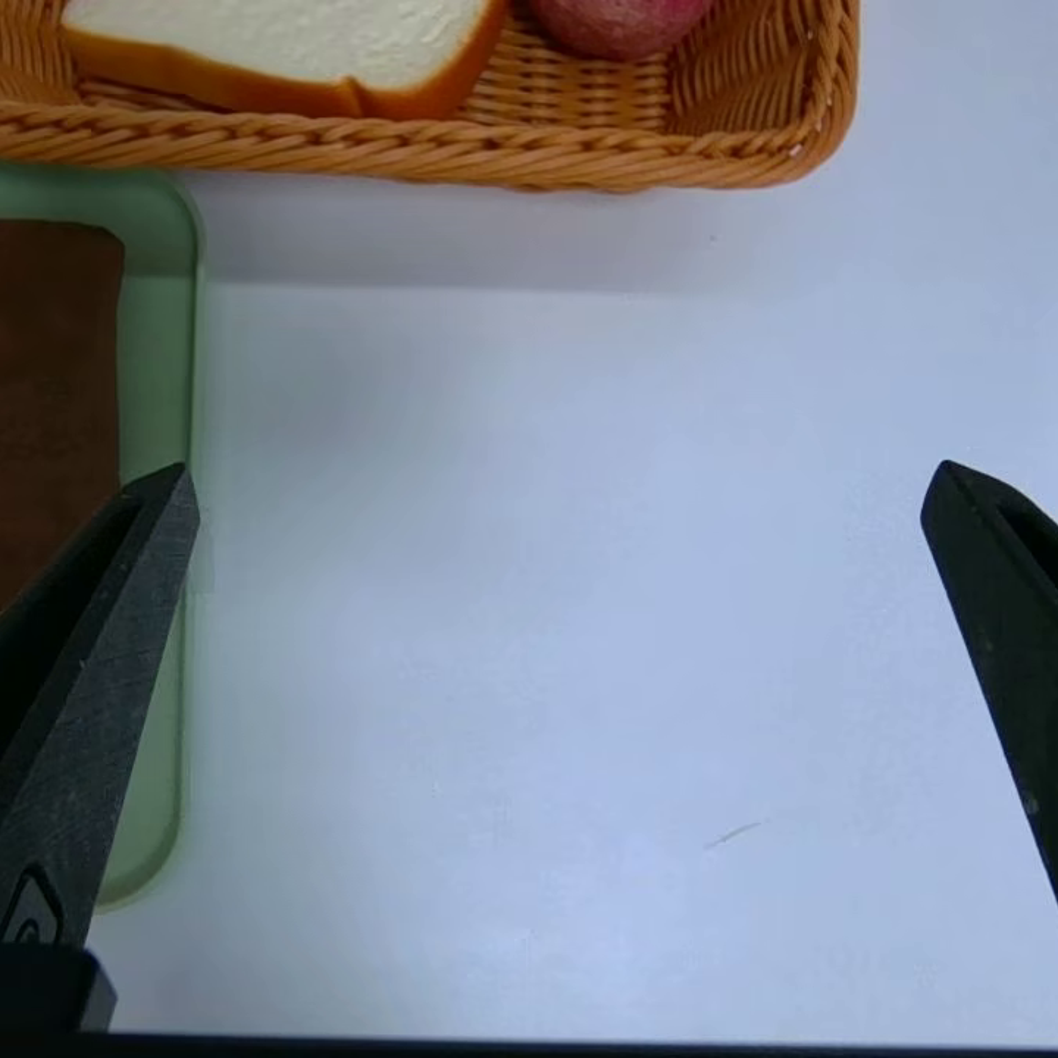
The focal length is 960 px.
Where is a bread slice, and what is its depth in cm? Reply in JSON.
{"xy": [274, 56], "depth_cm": 30.3}
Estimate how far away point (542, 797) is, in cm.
35.2
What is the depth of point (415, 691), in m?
0.35
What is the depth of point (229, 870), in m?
0.34
